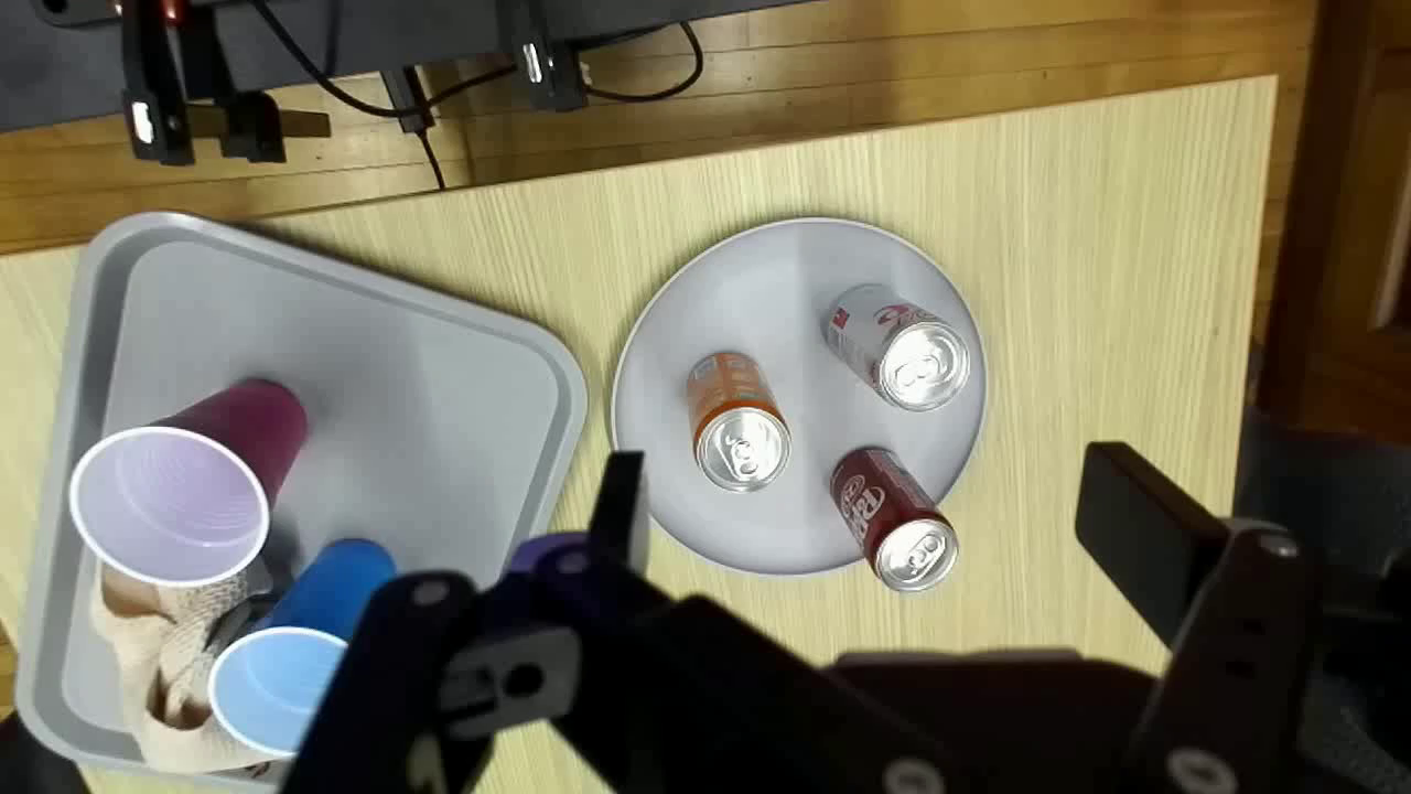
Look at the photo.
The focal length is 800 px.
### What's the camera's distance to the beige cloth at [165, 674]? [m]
The camera is 0.511 m from the beige cloth at [165, 674].

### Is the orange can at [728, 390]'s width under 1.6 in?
no

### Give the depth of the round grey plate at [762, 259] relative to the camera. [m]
That's 0.529 m.

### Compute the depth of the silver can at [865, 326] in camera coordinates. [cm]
Roughly 48.7 cm.

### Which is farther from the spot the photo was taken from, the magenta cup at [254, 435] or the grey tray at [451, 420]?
The grey tray is farther.

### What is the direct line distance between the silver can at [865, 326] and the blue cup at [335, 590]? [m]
Estimated: 0.362 m.

